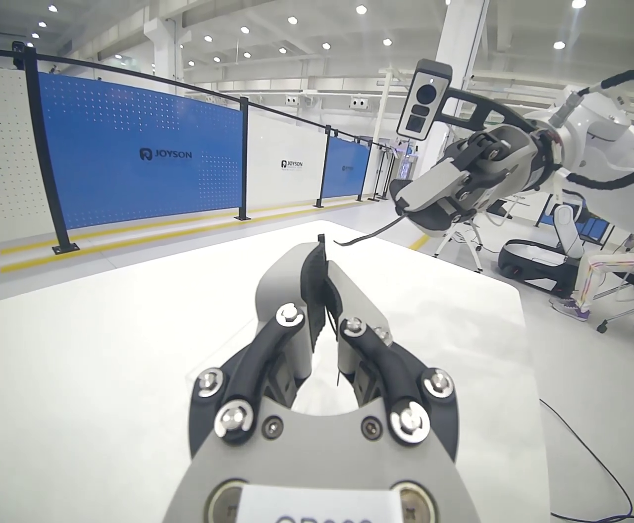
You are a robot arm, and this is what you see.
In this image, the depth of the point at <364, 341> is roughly 8 cm.
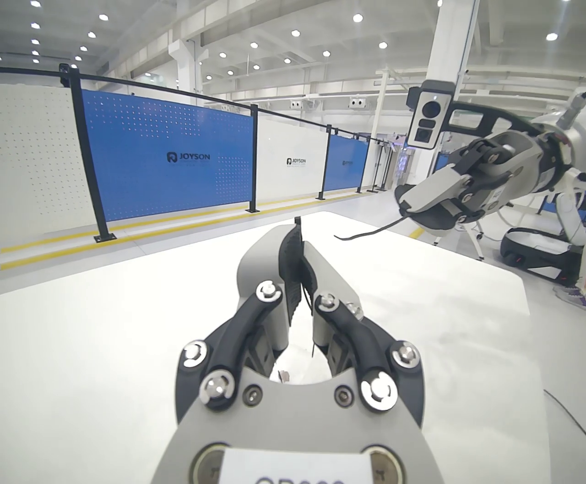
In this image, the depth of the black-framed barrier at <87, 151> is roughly 145 cm.
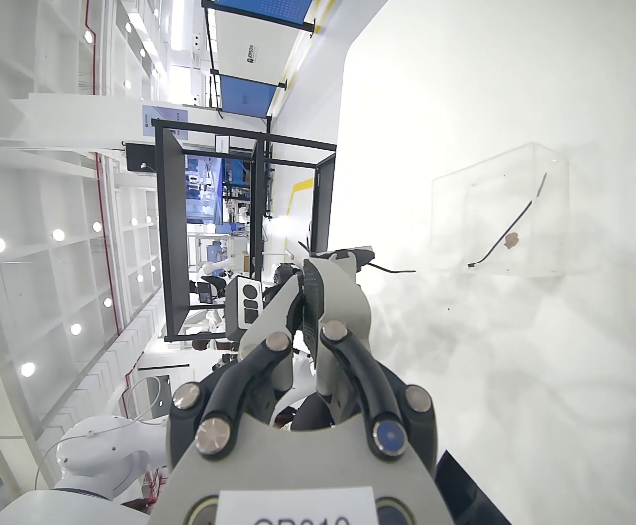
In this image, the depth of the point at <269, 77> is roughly 279 cm.
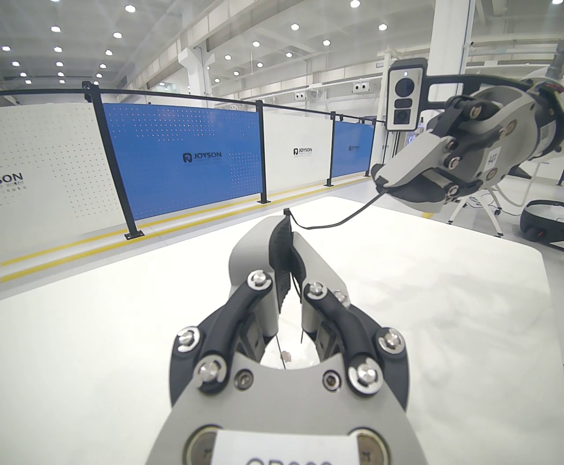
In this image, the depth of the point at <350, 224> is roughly 53 cm.
